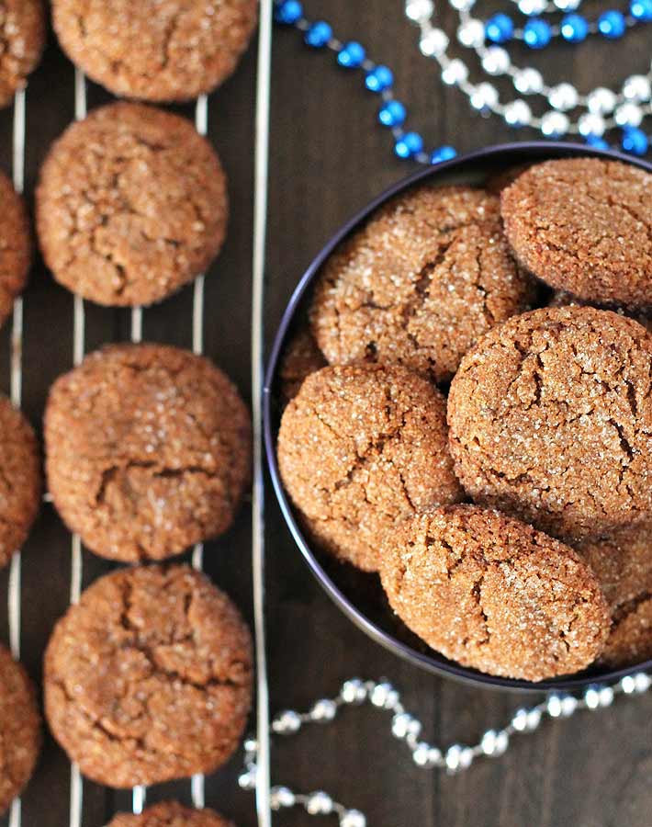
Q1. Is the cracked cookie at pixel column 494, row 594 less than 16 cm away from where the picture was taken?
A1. no

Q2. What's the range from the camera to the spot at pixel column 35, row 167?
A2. From the lens, the spot at pixel column 35, row 167 is about 48.3 cm away.

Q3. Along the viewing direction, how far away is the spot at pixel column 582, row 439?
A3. The z-distance from the camera to the spot at pixel column 582, row 439 is 39.5 cm.

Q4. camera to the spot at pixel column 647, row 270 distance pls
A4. The depth of the spot at pixel column 647, row 270 is 40.4 cm.

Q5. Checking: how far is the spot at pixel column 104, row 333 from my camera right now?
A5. The distance from the camera to the spot at pixel column 104, row 333 is 48.4 cm.

